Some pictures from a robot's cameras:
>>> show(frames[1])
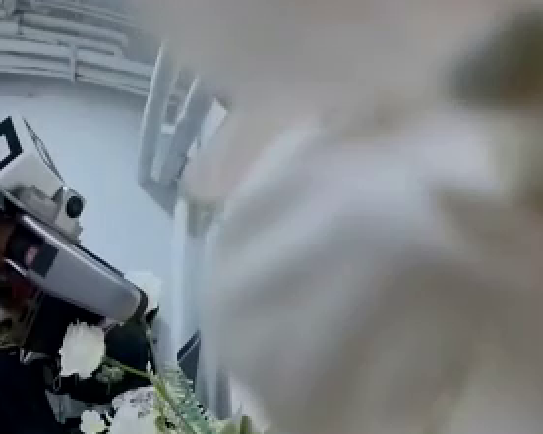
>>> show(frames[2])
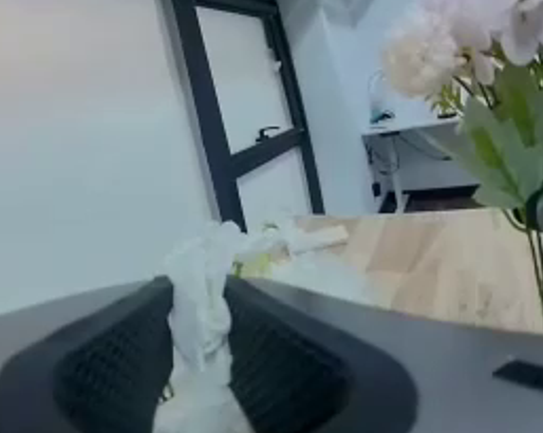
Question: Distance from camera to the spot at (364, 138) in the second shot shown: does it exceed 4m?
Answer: No

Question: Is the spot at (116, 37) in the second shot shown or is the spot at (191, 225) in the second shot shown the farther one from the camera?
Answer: The spot at (191, 225) in the second shot shown

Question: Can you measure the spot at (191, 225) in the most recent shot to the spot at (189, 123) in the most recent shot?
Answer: 0.42m

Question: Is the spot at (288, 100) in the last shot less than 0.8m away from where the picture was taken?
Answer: No

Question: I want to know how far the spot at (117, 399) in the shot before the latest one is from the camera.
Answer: 1.46m

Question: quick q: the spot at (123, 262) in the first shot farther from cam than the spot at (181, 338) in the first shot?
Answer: Yes

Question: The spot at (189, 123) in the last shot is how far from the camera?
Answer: 1.25m

